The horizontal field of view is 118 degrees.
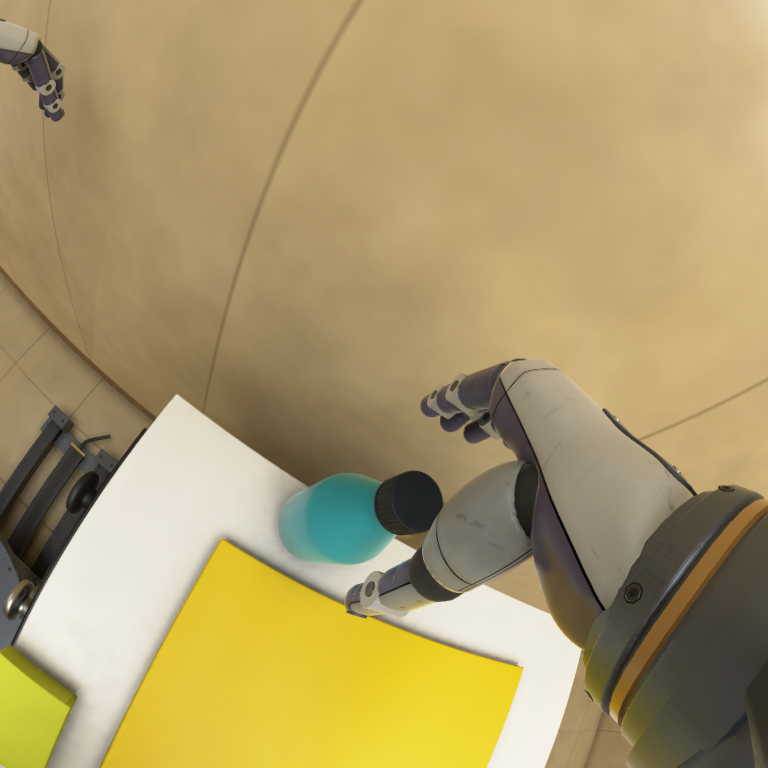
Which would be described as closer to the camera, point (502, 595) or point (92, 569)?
point (92, 569)

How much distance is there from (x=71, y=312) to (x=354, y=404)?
82.0 centimetres

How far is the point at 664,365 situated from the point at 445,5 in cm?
32.6

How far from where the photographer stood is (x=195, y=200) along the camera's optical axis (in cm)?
32.8

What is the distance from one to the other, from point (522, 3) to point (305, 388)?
484 millimetres

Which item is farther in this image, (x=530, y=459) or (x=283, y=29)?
(x=283, y=29)

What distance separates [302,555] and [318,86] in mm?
350

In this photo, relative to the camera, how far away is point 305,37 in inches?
7.08

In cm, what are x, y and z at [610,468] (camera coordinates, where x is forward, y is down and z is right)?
(7.0, 1.9, 5.0)

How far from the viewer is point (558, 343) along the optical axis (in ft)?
0.98

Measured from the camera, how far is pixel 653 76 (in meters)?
0.12

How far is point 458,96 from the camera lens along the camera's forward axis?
0.19 meters

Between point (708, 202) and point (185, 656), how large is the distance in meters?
0.48

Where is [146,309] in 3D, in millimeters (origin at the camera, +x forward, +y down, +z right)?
(529, -125, -400)

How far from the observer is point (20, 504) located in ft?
2.17

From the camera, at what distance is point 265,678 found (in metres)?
0.21

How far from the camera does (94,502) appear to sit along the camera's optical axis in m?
0.22

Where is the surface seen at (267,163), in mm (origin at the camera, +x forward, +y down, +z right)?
(273, -191, -101)

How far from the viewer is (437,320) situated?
13.23 inches

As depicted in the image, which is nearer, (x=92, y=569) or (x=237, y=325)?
(x=92, y=569)

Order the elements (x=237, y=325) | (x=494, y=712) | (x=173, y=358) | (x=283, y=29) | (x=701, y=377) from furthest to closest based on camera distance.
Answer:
1. (x=173, y=358)
2. (x=237, y=325)
3. (x=494, y=712)
4. (x=701, y=377)
5. (x=283, y=29)

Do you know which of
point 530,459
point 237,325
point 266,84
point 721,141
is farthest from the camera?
point 237,325

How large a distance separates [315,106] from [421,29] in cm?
10.0
